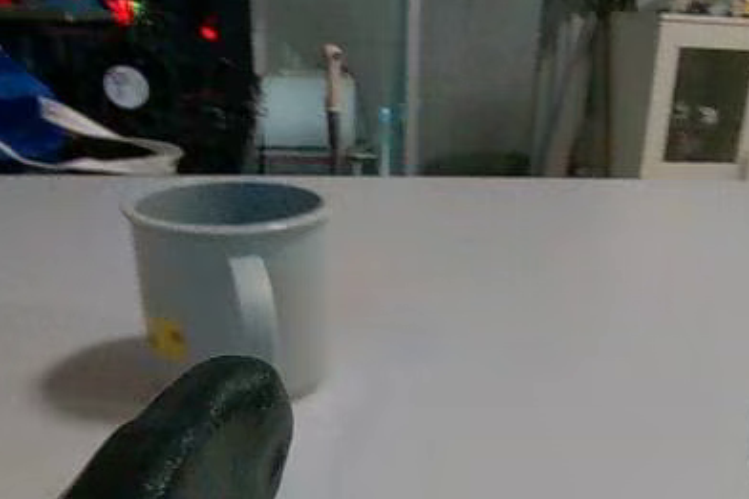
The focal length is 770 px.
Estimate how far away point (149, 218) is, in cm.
28.3
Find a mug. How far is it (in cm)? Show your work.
Position in the image: (230, 253)
Opposite edges: (141, 287), (324, 290)
Span in the image = sqrt((324 - 141)^2 + (290 - 287)^2) = 183 px
Physical span ≈ 7.1 cm
Distance from the camera = focal length * physical span / span in the image = 770 * 7.1 / 183 = 29.9 cm
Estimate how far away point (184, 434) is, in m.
0.08
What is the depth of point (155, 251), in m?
0.29
